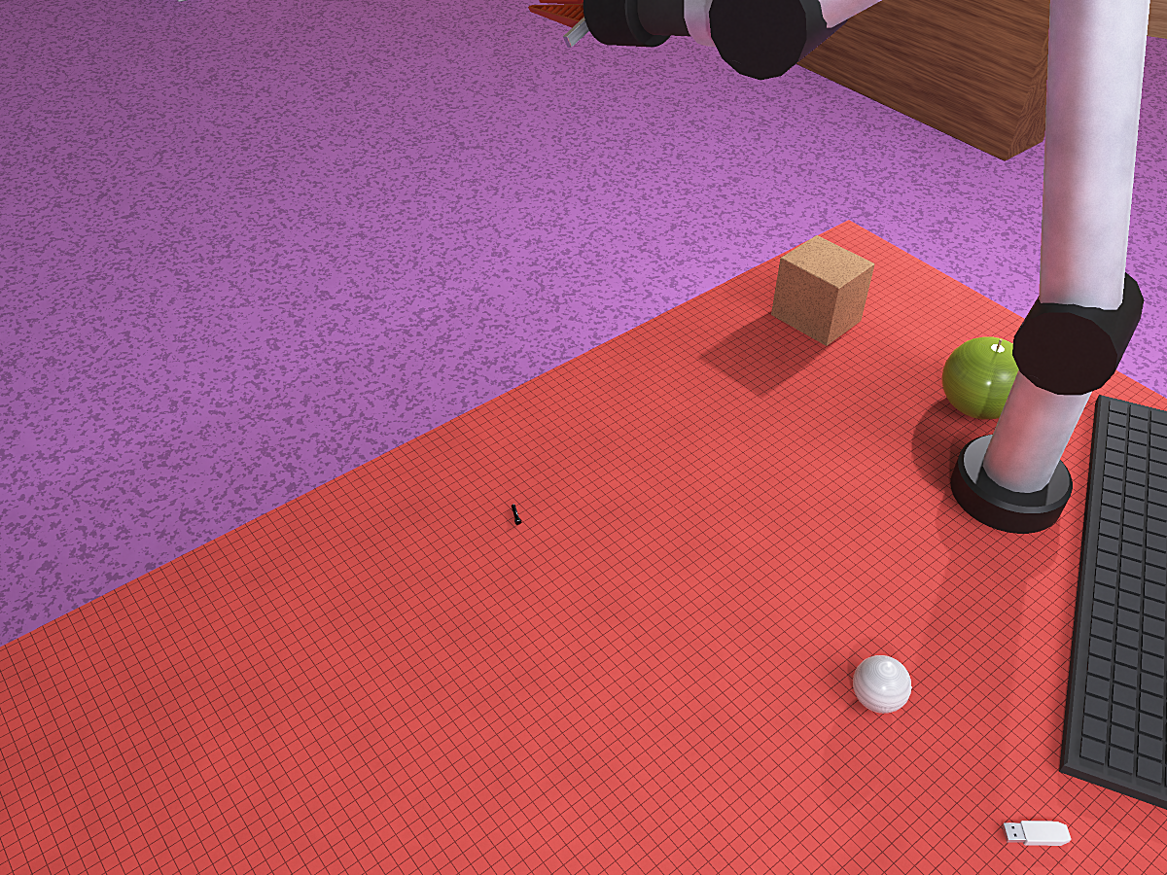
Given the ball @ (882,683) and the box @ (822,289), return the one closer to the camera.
The ball
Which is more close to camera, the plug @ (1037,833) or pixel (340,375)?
The plug @ (1037,833)
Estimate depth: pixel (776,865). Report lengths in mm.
About 687 millimetres
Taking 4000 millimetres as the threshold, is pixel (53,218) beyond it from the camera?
No
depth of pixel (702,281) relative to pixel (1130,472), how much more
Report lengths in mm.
About 1300 millimetres
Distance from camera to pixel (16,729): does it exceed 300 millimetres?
Yes
